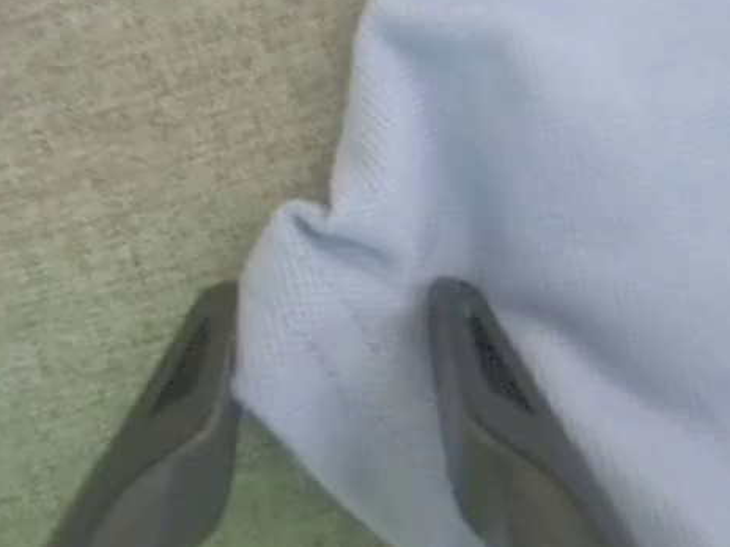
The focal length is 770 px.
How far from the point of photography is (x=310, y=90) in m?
0.10

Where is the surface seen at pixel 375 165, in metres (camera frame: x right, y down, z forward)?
(0.001, -0.014, 0.097)

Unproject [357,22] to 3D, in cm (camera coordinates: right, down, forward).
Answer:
(-0.1, -3.2, 9.7)

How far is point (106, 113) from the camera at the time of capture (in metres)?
0.10

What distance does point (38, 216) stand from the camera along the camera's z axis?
0.09m

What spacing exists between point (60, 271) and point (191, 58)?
1.26 inches

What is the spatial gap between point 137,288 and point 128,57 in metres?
0.03

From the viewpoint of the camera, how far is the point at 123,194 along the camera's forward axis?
95mm

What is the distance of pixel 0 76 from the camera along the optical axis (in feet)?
0.31

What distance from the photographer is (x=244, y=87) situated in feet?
0.32

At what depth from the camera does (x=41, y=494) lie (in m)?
0.10

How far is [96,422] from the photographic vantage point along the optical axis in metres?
0.10

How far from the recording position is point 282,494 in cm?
9.8

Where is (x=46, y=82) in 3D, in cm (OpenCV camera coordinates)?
(-4.1, -2.5, 9.4)
